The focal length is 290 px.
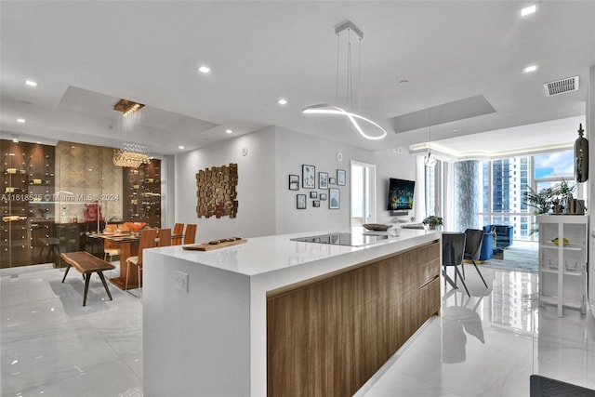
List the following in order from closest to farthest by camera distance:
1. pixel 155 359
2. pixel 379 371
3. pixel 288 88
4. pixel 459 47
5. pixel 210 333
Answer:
pixel 210 333 < pixel 155 359 < pixel 379 371 < pixel 459 47 < pixel 288 88

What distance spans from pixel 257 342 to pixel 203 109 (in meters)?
3.78

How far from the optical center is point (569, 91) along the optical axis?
3.45 m

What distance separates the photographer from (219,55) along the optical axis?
2736mm

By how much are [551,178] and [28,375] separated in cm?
1179

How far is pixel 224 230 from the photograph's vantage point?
5965 millimetres

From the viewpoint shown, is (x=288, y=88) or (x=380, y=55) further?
(x=288, y=88)

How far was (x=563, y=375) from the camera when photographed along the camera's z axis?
2160 millimetres

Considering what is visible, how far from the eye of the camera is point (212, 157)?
646 centimetres

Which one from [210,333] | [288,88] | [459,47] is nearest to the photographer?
[210,333]

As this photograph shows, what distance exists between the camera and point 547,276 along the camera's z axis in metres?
3.76

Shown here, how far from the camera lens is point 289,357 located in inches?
53.7

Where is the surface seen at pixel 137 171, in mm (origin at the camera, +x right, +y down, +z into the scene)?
(-3992, -671, 7238)

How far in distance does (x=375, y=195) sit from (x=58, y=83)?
638 centimetres

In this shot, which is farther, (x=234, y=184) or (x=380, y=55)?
(x=234, y=184)

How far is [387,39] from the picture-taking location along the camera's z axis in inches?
97.3

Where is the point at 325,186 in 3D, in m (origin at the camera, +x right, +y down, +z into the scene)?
(0.57, -0.24, 5.84)

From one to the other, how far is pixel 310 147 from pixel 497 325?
3.90 metres

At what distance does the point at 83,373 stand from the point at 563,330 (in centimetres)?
436

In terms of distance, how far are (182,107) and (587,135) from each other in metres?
5.22

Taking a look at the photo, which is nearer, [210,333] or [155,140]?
[210,333]

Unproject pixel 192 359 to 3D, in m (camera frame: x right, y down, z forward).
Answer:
(-0.53, 0.82, 1.48)

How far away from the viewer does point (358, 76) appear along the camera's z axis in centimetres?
316
